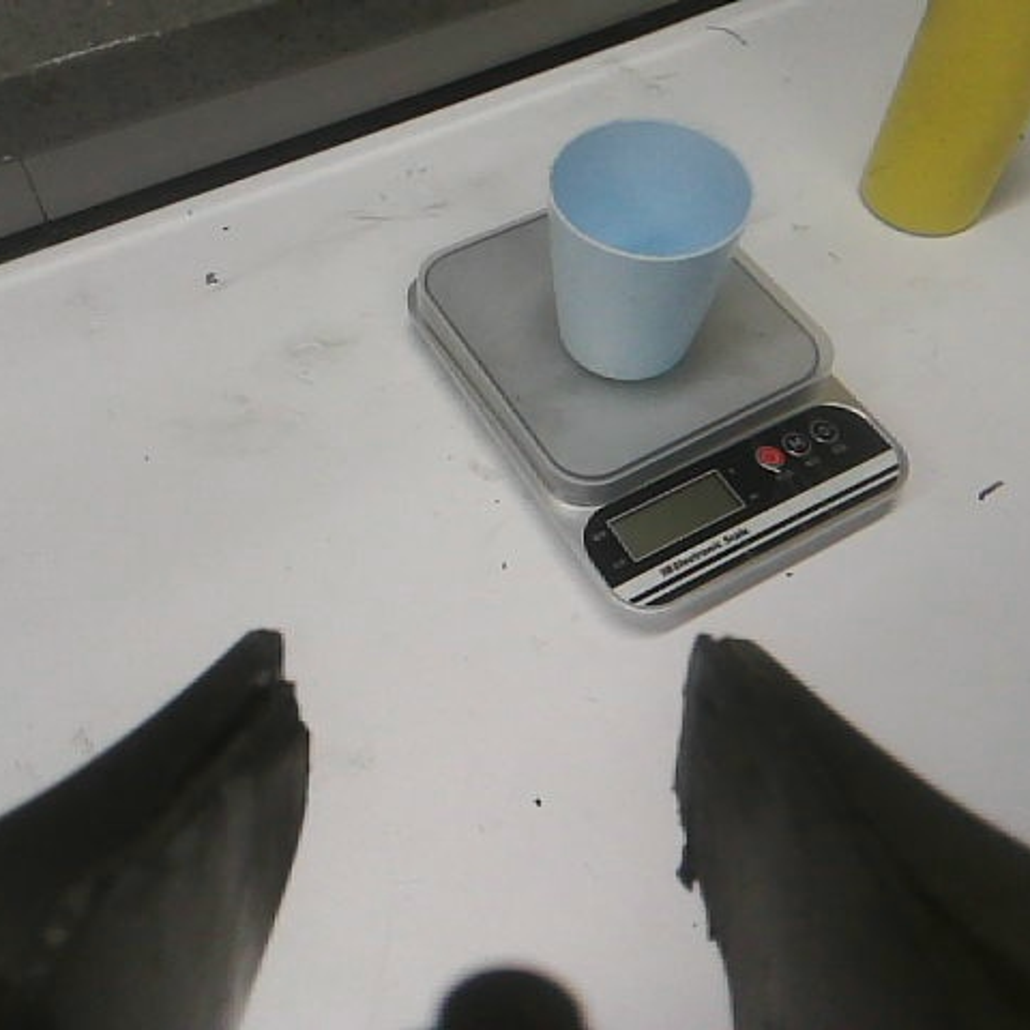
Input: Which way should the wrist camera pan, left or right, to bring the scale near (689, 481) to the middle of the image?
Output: Right.
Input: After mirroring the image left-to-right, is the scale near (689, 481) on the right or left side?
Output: Left.
